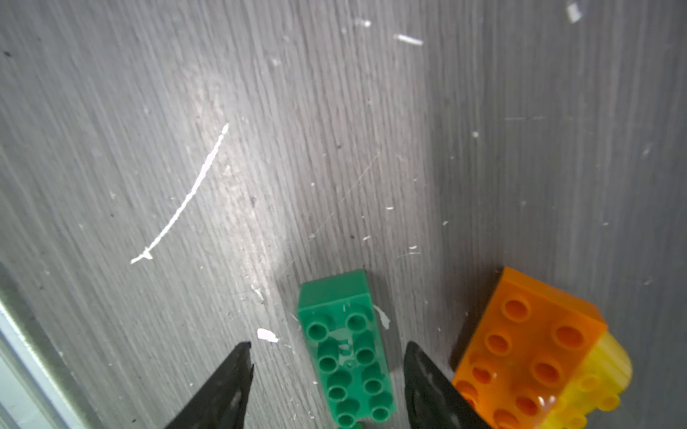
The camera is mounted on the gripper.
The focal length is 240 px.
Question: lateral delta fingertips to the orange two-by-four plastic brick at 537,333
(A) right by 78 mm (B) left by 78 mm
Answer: (A) right by 78 mm

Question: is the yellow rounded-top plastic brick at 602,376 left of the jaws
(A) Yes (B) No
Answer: (B) No

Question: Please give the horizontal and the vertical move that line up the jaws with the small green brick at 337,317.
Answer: Right by 2 mm, then up by 9 mm.

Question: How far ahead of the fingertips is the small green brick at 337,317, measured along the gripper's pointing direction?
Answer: 8 mm.

